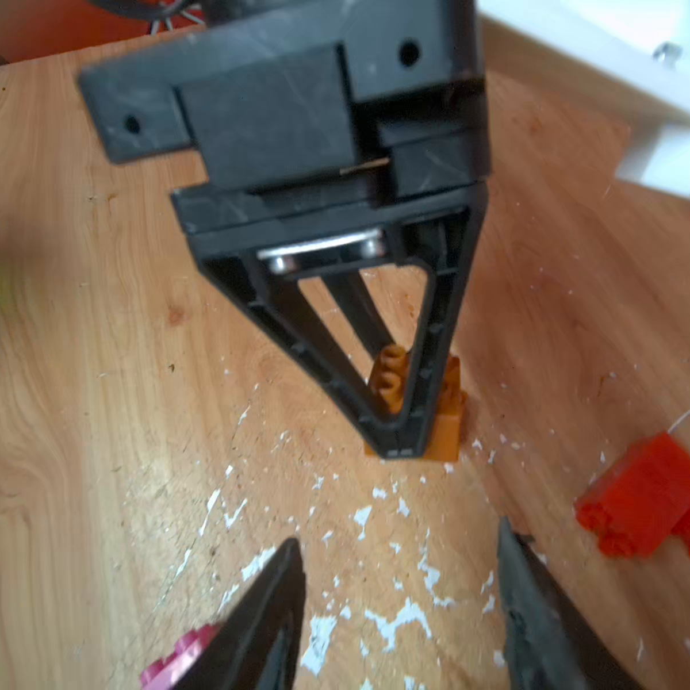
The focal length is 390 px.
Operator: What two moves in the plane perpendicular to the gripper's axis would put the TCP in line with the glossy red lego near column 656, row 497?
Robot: right 132 millimeters; down 73 millimeters
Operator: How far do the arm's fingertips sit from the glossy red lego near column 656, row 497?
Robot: about 173 millimeters
